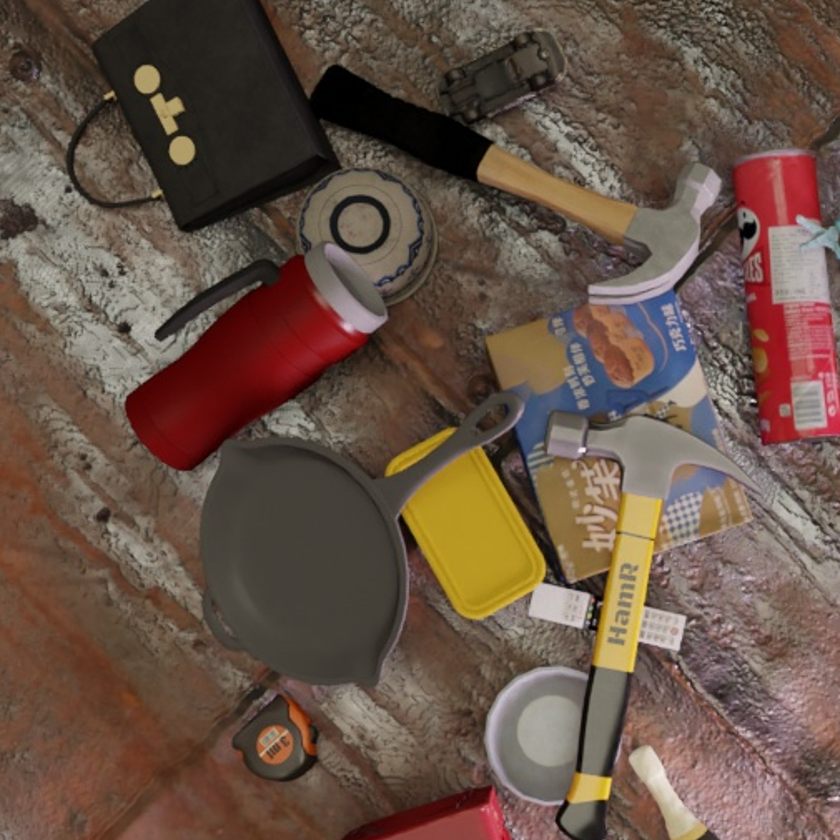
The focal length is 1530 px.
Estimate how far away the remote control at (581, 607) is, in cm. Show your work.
Edges: (531, 598), (683, 634)
Physical span parallel to the image plane: about 12.5 cm
Span in the image = sqrt((683 - 531)^2 + (634 - 598)^2) = 156 px
Distance = focal length * physical span / span in the image = 1530 * 12.5 / 156 = 122.6 cm
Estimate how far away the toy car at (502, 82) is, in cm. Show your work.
Edges: (443, 107), (561, 48)
Physical span parallel to the image plane: about 10.7 cm
Span in the image = sqrt((561 - 443)^2 + (107 - 48)^2) = 132 px
Distance = focal length * physical span / span in the image = 1530 * 10.7 / 132 = 124.0 cm
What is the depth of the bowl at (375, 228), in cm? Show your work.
Edges: (308, 191), (429, 269)
Physical span parallel to the image plane: about 11.5 cm
Span in the image = sqrt((429 - 308)^2 + (269 - 191)^2) = 144 px
Distance = focal length * physical span / span in the image = 1530 * 11.5 / 144 = 122.2 cm
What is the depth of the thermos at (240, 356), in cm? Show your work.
Edges: (131, 427), (359, 267)
Physical span parallel to the image plane: about 21.1 cm
Span in the image = sqrt((359 - 131)^2 + (427 - 267)^2) = 279 px
Distance = focal length * physical span / span in the image = 1530 * 21.1 / 279 = 115.7 cm
